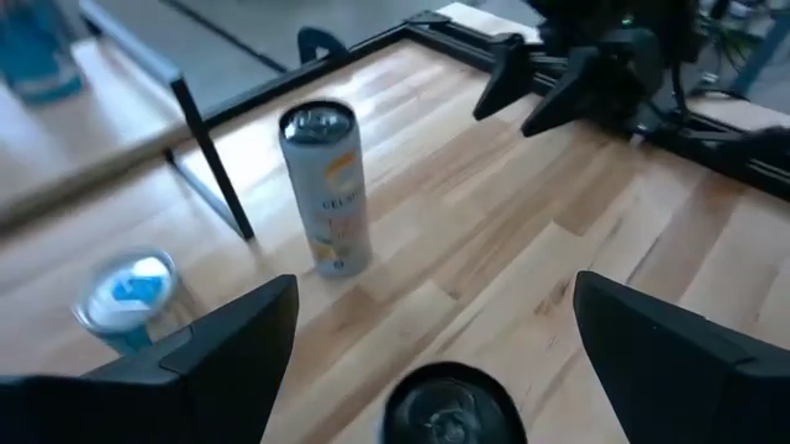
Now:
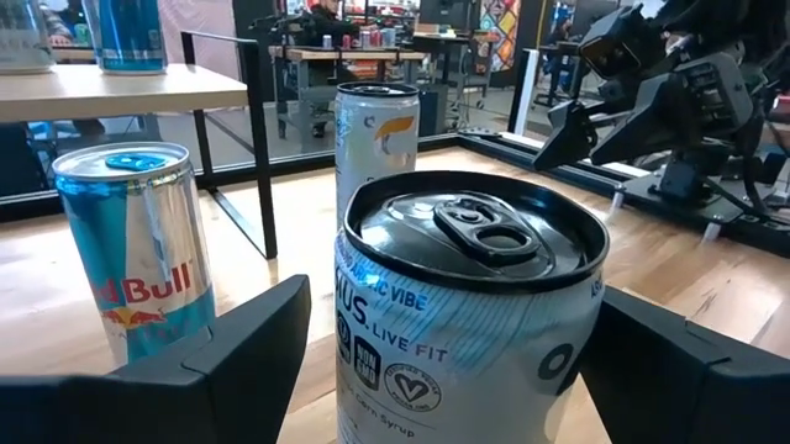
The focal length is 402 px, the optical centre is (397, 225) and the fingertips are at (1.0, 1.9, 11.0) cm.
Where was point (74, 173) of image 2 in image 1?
[94, 316]
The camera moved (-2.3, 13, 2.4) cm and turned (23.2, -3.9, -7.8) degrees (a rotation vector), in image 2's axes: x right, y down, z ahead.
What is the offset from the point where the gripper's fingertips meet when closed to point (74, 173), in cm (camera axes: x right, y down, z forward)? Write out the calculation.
Match in image 1: (94, 316)
Lens distortion: small
Corrected for the turn = (94, 316) rotated by (-23.2, 3.9, 7.8) degrees = (67, 455)
Disparity in y = 455 - 173 = 282 px
Pixels from centre = 455 - 225 = 230 px
Depth = (focal length * move down - pixels from centre * move ahead) / disparity = (402 * 13 - 230 * 2.4) / 282 = (5226 - 552) / 282 = 4674 / 282 = 16.6 cm
Right of the camera: about -13.5 cm
Down from the camera: about -2.2 cm
Offset = (right, down, depth) - fingertips = (-13.5, -2.2, 16.6) - (1.0, 1.9, 11.0) = (-14.5, -4.1, 5.6) cm
Between the fingers? no
